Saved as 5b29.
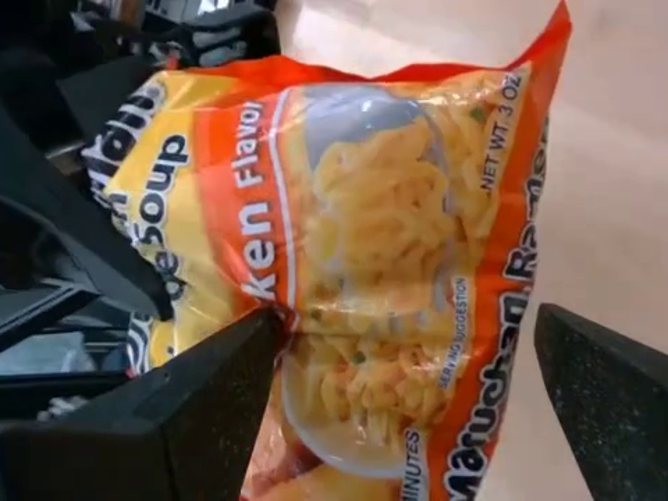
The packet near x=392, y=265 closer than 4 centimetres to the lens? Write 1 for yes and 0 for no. 0
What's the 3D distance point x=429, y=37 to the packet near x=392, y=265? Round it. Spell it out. Nineteen centimetres
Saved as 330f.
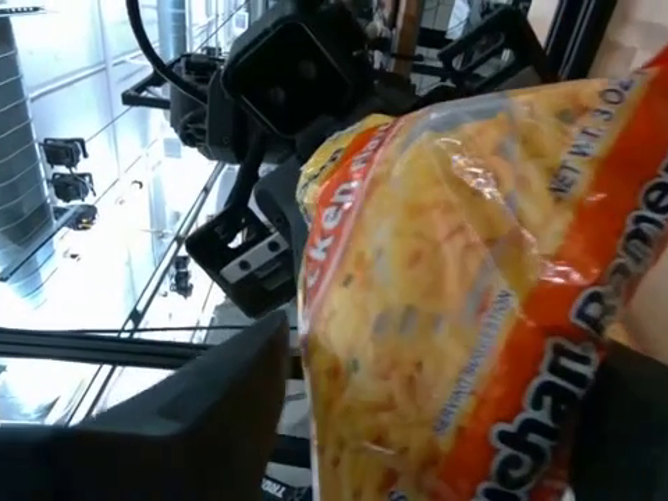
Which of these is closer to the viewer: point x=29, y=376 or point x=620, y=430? Point x=620, y=430
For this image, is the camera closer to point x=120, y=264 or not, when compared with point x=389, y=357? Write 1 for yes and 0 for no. 0
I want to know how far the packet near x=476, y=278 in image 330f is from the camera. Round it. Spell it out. Eight centimetres
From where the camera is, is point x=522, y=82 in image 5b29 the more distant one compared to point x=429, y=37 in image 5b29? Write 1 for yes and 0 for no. 0
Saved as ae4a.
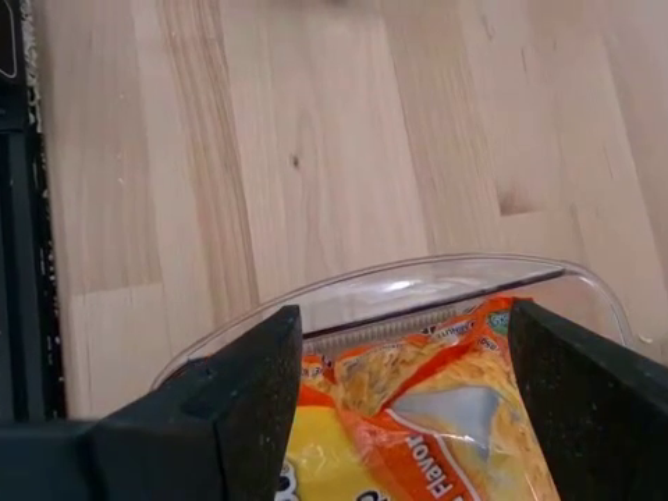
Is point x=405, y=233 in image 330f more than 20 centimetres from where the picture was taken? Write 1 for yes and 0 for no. 0
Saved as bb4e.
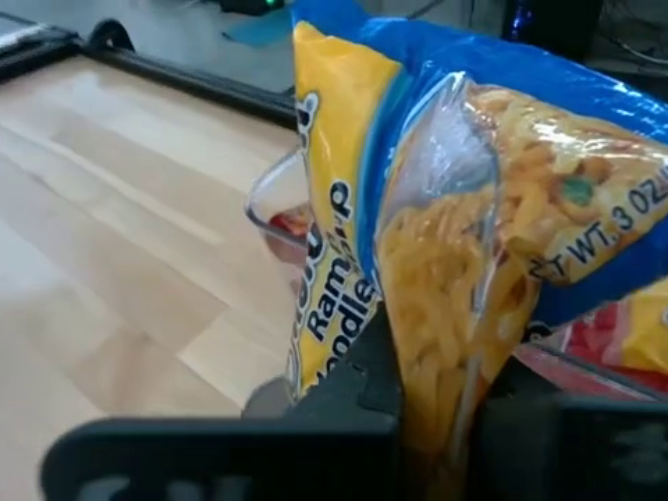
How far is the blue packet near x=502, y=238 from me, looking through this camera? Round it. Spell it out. Seven centimetres
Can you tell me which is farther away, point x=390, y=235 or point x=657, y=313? Point x=657, y=313
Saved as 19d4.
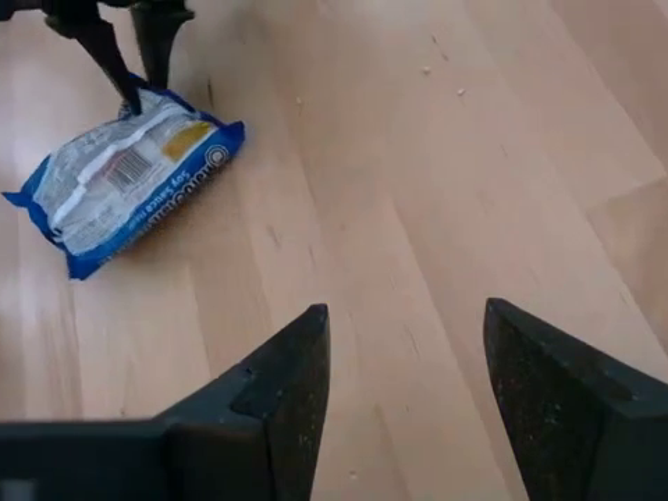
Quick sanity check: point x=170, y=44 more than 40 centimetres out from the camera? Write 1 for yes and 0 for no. 0
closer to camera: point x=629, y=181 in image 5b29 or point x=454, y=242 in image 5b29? Point x=454, y=242 in image 5b29
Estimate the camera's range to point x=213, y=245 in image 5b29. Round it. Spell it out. Eleven centimetres
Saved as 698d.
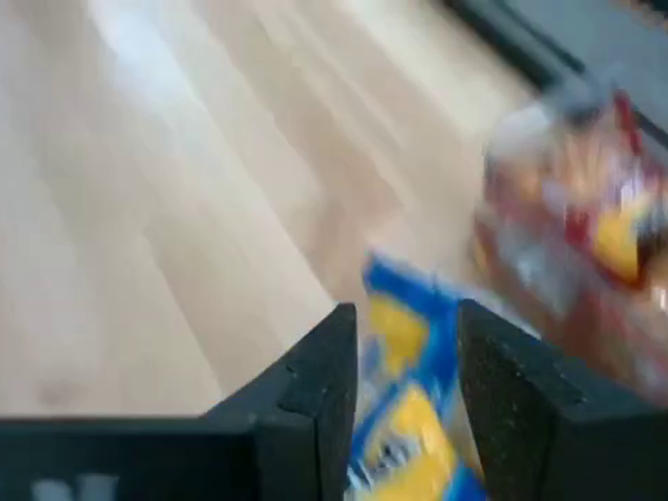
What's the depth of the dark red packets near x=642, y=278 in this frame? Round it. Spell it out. Twenty-four centimetres
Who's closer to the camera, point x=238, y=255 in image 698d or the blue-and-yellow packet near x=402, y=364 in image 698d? The blue-and-yellow packet near x=402, y=364 in image 698d
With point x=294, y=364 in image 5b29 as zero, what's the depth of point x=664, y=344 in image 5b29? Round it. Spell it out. Three centimetres
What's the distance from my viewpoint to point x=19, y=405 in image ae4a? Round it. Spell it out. Twenty-two centimetres
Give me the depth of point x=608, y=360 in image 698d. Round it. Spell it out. Twenty-seven centimetres
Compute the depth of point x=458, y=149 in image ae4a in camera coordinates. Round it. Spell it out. Twenty-six centimetres
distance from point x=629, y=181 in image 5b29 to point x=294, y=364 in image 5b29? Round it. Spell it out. Thirteen centimetres
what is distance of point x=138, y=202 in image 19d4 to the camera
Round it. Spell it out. Thirty-one centimetres
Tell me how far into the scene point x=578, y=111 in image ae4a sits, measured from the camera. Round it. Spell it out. Twenty-seven centimetres
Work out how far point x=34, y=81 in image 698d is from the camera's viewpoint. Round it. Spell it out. Forty-two centimetres
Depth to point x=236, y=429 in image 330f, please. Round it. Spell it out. Seven centimetres
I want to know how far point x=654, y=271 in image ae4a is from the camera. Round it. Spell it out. Twenty-six centimetres
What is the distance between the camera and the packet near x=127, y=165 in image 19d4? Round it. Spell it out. Thirty-one centimetres
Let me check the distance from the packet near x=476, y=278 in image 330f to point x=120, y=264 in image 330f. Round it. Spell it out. Four hundred fifty-four centimetres
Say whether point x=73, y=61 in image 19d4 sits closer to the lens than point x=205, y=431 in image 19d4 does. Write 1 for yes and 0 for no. 0
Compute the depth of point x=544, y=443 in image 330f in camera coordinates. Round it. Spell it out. Seven centimetres
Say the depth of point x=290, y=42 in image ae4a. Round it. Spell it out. Twenty-six centimetres
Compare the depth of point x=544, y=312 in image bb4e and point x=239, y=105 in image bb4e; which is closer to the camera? Point x=544, y=312 in image bb4e
